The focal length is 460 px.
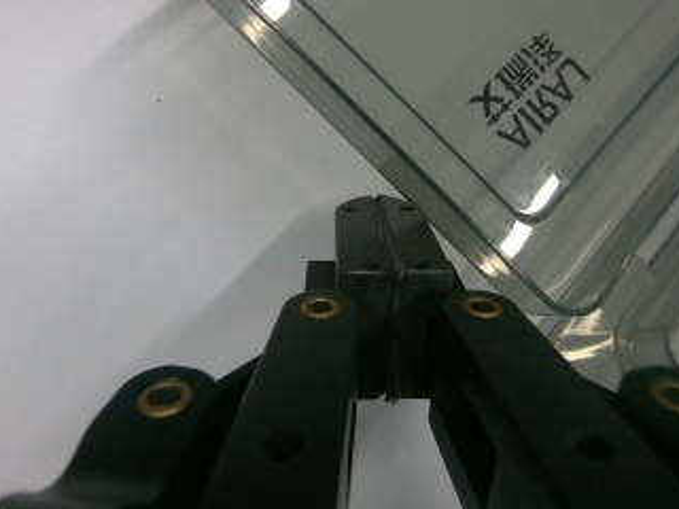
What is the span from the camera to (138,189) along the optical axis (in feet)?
0.347

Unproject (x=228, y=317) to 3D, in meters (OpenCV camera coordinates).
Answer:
(-0.024, 0.014, 0.101)

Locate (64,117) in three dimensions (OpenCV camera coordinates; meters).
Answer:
(-0.065, -0.032, 0.108)

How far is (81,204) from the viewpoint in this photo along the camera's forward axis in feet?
0.340

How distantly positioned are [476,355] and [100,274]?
0.264 feet

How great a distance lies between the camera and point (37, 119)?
0.352 feet

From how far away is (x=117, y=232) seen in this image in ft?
0.338

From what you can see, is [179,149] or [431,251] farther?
[179,149]

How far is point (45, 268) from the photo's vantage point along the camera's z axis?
0.326 ft

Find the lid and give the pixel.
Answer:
[548, 104]

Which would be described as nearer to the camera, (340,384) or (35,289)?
(340,384)

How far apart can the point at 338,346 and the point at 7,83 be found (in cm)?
10.5

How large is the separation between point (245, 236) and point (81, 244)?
3.6 cm

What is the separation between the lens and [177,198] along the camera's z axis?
106 mm

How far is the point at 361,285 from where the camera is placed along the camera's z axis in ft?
0.266

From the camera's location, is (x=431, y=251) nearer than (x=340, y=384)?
No

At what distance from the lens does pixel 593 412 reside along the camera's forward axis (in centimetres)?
5.5
